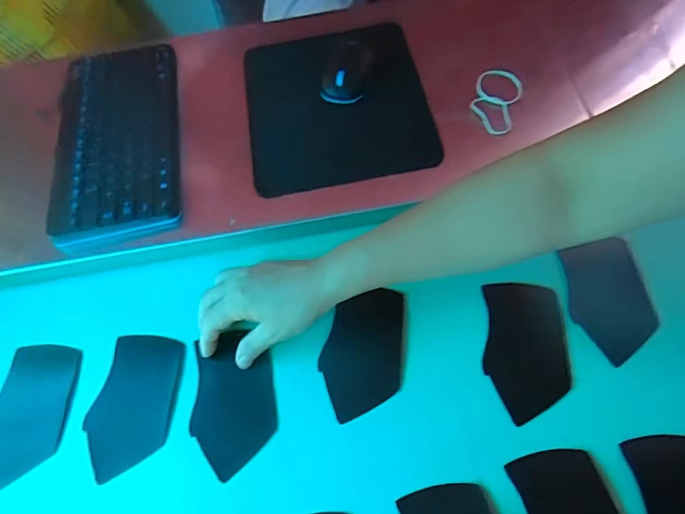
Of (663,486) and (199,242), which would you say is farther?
(199,242)

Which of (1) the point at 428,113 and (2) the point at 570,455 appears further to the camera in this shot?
(1) the point at 428,113

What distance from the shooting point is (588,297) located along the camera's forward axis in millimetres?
440

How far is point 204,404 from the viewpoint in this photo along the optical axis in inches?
17.28

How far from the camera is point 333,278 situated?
397 millimetres

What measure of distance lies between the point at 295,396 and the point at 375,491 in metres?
0.106

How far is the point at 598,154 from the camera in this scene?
1.015ft

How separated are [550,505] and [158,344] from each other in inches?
15.05

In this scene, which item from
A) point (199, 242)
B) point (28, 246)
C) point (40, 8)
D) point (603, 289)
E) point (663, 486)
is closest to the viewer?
point (663, 486)

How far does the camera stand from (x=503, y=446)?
1.294 feet

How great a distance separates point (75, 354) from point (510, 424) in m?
0.429

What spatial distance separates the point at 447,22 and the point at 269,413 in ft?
1.744

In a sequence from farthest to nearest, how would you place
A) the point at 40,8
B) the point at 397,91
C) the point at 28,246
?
1. the point at 40,8
2. the point at 28,246
3. the point at 397,91

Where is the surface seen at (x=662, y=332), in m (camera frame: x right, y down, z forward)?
(0.286, 0.068, 0.415)

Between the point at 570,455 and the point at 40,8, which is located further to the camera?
the point at 40,8

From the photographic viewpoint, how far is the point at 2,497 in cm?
42.6

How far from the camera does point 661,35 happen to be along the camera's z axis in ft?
1.821

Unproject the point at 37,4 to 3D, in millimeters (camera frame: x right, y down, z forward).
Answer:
(-739, -613, 1226)

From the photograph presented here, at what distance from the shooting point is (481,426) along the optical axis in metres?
0.405

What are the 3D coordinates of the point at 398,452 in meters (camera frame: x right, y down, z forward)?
(0.048, 0.169, 0.405)

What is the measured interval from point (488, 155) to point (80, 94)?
1.681 ft

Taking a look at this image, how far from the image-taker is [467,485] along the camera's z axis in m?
0.385

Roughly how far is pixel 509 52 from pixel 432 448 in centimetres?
49.1
